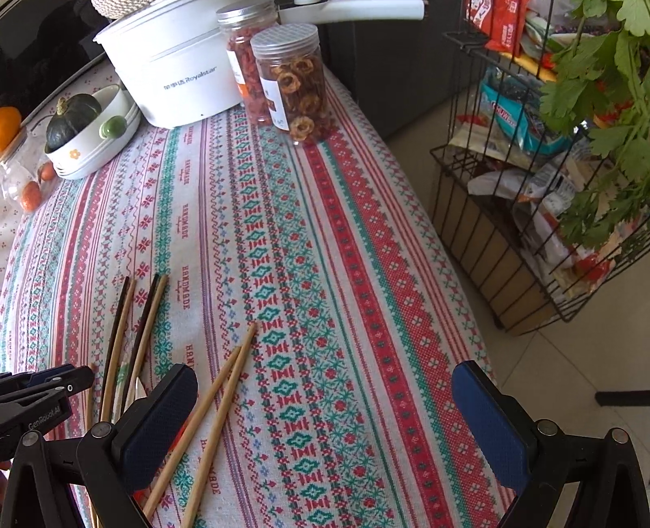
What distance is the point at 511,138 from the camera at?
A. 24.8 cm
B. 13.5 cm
A

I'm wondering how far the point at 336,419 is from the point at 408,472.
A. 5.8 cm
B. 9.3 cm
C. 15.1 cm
A

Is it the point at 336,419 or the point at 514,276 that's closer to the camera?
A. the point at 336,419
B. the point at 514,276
A

